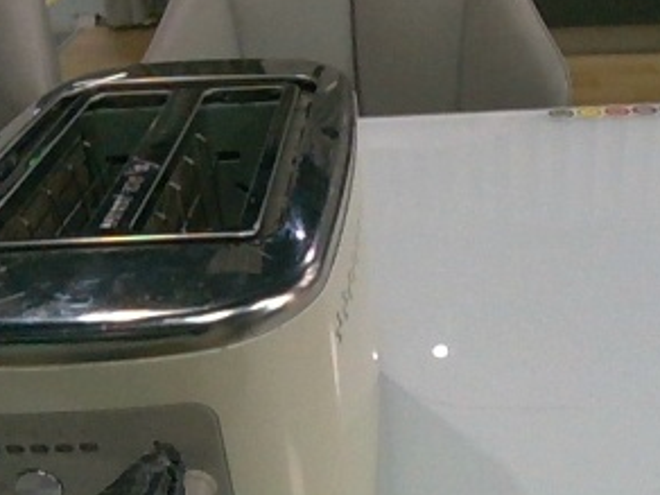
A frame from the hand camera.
depth of the spot at pixel 161,44 (centimetres): 99.7
camera proximity the spot at pixel 82,441 vs the spot at pixel 371,59: spot at pixel 82,441
the spot at pixel 267,50 depth value (centimetres): 107.0
estimated depth of the spot at pixel 229,419 (centimetres): 27.8
range to the spot at pixel 645,193 (centimetres): 71.8
range to the spot at pixel 475,175 (centimetres): 77.0
real distance the spot at pixel 371,59 to the spot at pixel 267,50 (centimetres): 12.3
